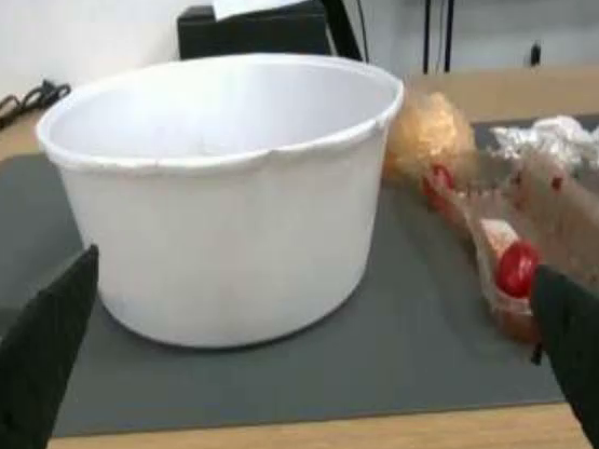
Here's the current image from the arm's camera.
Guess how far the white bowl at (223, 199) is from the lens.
Approx. 262 millimeters.

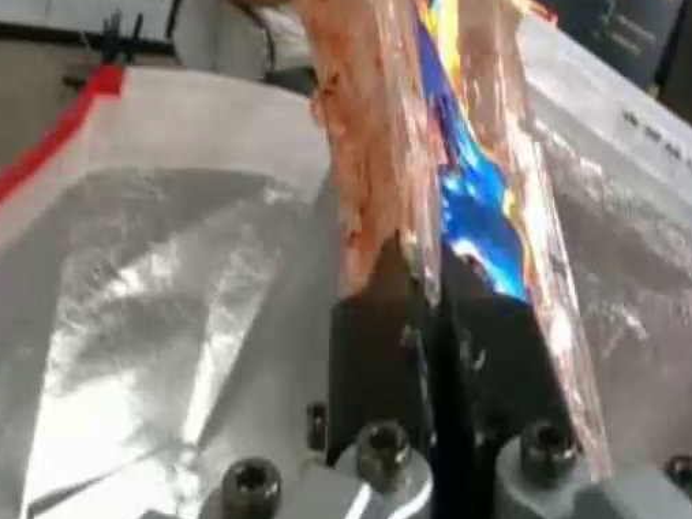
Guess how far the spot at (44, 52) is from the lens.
Approx. 2726 millimeters.

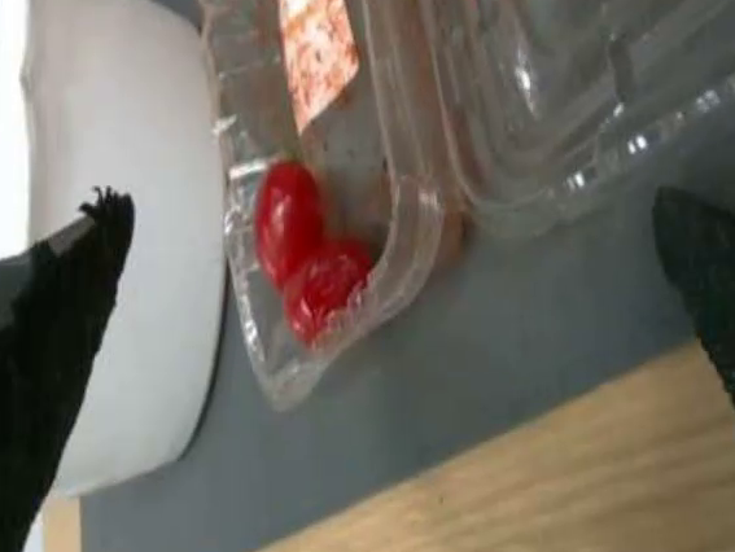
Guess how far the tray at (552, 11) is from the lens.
Approx. 149 millimeters.

